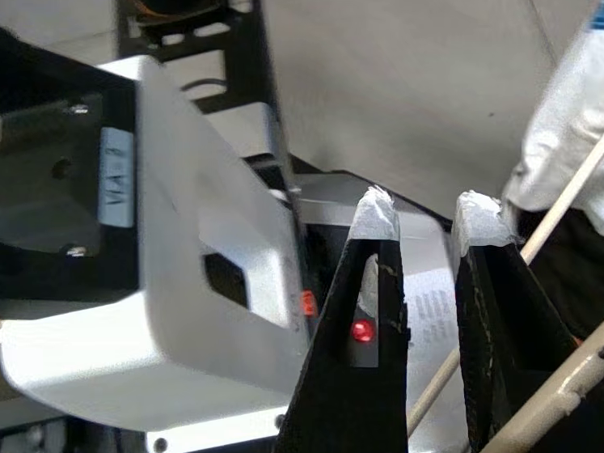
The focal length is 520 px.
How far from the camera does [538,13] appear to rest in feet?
3.348

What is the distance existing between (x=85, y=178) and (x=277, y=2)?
1.097 meters

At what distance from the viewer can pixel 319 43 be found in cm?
112.7

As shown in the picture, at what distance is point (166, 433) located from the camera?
1.402 feet

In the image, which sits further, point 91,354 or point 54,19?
point 54,19

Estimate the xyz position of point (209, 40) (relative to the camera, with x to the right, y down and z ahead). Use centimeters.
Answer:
(-9.1, -18.7, 54.9)

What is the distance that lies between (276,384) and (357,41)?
918 millimetres

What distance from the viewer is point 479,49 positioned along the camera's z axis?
3.368 feet

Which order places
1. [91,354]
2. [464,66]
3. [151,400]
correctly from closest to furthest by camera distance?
[91,354] < [151,400] < [464,66]

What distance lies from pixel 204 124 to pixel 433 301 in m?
0.418

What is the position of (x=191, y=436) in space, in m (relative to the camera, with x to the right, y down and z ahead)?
(-0.084, 0.163, 0.423)

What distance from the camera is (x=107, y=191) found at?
0.679ft

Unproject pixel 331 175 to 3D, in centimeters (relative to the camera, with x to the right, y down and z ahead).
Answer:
(4.4, -7.0, 73.3)

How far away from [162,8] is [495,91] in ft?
2.233

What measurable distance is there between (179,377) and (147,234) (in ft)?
0.220

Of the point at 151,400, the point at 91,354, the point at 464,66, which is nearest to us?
the point at 91,354

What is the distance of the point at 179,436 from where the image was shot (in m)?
0.425

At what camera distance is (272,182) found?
0.491 m

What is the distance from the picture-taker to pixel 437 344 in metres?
0.616

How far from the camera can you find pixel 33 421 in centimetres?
42.8

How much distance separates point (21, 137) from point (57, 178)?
2.5cm

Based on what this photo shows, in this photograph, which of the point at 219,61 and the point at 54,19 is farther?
the point at 54,19

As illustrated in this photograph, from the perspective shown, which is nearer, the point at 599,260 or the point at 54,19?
the point at 599,260
